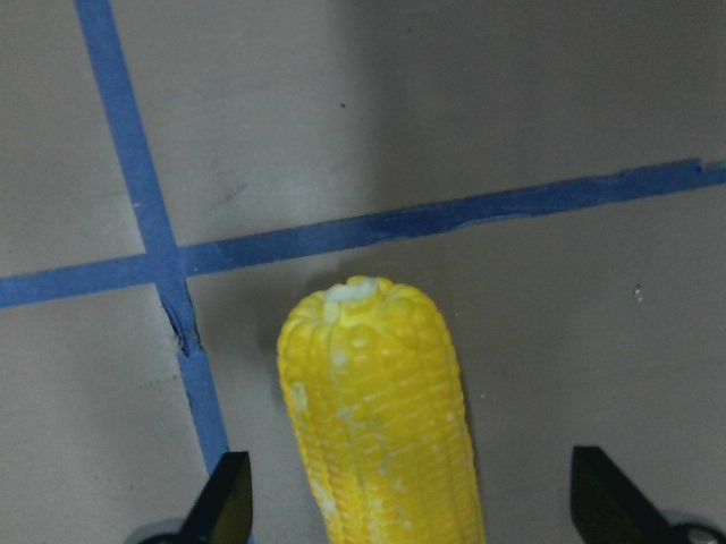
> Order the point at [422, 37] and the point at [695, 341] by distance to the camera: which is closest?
Pretty sure it's the point at [422, 37].
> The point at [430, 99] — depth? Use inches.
6.1 in, roughly.
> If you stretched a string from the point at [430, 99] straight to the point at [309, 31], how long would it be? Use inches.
That's roughly 1.6 in.
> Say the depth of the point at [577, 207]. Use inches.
Somewhere near 6.5 in.
